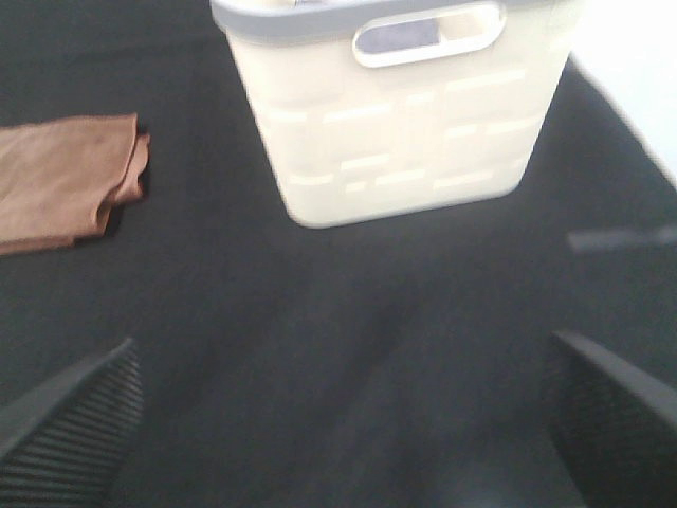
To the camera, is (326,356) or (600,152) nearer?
(326,356)

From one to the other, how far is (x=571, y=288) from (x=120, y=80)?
542 mm

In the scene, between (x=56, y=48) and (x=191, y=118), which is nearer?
(x=191, y=118)

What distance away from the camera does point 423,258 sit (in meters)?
0.441

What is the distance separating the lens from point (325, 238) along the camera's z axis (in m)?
0.462

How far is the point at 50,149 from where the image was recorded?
0.542 m

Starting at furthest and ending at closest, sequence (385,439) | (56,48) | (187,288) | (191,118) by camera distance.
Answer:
(56,48) → (191,118) → (187,288) → (385,439)

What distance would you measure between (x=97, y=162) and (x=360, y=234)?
274 millimetres

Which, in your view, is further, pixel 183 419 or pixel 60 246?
pixel 60 246

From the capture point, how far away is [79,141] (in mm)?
547

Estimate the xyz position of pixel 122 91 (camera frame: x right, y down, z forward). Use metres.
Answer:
(-0.252, -0.168, 0.620)

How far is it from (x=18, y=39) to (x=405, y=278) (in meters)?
0.630

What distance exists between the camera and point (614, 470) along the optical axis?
88 mm

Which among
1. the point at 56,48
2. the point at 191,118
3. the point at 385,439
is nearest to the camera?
the point at 385,439

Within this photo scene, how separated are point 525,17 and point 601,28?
35.6cm

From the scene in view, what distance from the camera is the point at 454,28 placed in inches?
23.48

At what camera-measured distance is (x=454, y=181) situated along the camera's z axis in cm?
44.7

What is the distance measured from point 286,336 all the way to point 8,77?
515 millimetres

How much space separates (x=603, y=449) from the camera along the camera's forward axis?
9.1 cm

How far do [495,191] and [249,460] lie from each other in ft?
0.979

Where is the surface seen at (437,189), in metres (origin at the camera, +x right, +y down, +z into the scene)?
(0.084, -0.039, 0.452)

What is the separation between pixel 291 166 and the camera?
40.1 centimetres

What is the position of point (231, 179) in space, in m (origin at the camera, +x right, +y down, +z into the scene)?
(-0.105, -0.055, 0.517)
